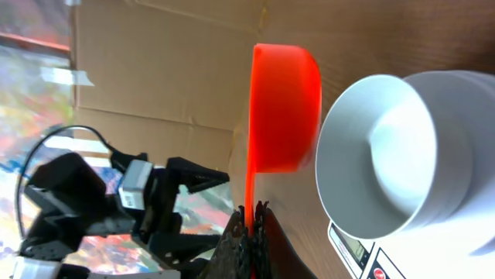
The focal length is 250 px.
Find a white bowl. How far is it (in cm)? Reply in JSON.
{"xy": [394, 157], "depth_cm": 20.8}
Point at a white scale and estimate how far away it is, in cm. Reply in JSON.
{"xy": [444, 251], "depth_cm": 16.6}
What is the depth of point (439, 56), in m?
0.225
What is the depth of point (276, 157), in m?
0.095
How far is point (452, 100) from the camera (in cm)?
16.7
